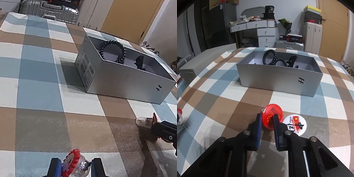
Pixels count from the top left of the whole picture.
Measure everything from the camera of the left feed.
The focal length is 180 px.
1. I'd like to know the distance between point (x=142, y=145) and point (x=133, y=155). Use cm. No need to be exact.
3 centimeters
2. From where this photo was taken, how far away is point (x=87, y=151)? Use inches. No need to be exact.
8 inches
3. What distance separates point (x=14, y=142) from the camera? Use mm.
164 millimeters
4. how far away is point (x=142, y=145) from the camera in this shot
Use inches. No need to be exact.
9 inches
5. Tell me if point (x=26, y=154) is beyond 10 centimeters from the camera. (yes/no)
Yes
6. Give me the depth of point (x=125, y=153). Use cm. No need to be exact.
21 centimeters
